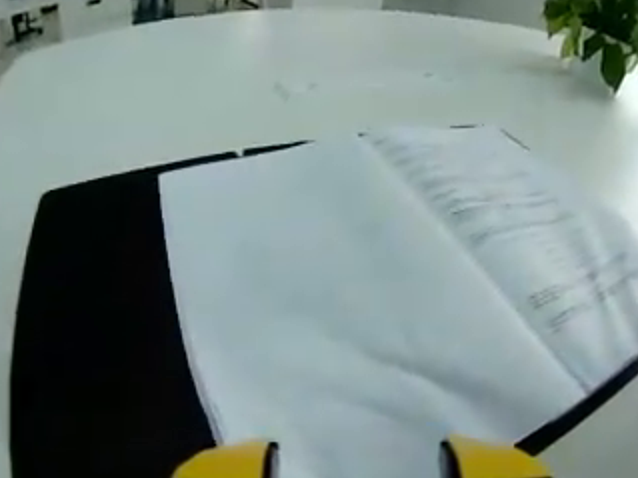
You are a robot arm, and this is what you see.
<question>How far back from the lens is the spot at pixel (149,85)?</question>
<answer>0.509 m</answer>
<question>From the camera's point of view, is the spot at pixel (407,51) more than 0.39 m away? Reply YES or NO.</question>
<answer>YES</answer>
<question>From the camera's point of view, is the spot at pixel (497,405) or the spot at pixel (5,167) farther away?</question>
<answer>the spot at pixel (5,167)</answer>
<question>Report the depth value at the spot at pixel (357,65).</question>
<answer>0.604 m</answer>
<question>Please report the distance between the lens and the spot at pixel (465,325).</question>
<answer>0.226 m</answer>
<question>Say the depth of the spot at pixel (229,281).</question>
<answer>0.250 m</answer>
